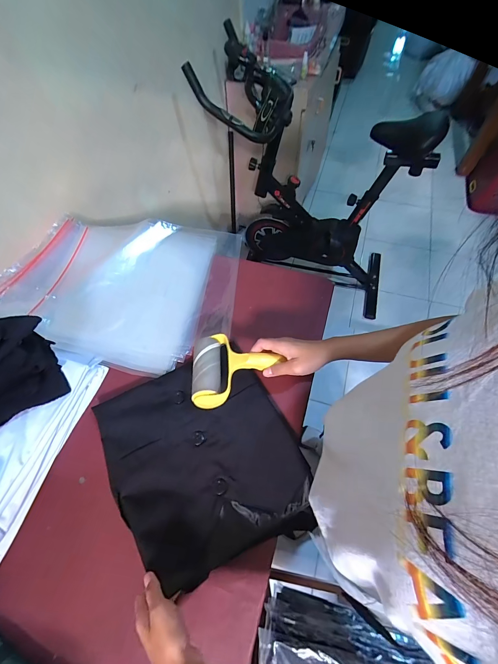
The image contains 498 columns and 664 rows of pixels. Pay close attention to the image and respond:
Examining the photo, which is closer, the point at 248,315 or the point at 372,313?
the point at 248,315

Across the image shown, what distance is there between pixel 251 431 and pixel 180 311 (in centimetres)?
27.7

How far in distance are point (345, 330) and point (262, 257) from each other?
0.638 metres

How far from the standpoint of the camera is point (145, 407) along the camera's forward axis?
0.489 metres

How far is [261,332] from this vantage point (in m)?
0.573

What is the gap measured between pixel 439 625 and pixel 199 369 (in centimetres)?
35.4

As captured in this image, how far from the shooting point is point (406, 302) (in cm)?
169.5

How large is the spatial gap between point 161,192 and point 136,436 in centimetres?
101.1

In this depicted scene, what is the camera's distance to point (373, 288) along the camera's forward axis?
1735 millimetres

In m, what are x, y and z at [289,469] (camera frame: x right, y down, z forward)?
(0.061, 0.207, 0.445)

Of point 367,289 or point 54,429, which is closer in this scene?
point 54,429

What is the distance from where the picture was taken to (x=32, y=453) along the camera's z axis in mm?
438

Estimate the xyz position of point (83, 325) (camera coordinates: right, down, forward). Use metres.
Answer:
(-0.321, -0.013, 0.574)

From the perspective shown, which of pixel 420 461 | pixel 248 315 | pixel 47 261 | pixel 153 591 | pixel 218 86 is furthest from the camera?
pixel 218 86

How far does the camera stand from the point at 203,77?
1292mm

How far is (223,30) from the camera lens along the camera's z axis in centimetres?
120.2

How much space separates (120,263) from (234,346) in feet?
1.039

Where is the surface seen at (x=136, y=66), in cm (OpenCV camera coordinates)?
(-33.4, -78.6, 87.5)

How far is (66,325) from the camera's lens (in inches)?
22.28

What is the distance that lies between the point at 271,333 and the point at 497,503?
43.7 centimetres

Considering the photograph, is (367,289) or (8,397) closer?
(8,397)

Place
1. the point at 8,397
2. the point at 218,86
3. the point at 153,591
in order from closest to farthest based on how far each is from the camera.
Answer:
the point at 153,591 < the point at 8,397 < the point at 218,86

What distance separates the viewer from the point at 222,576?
15.71 inches
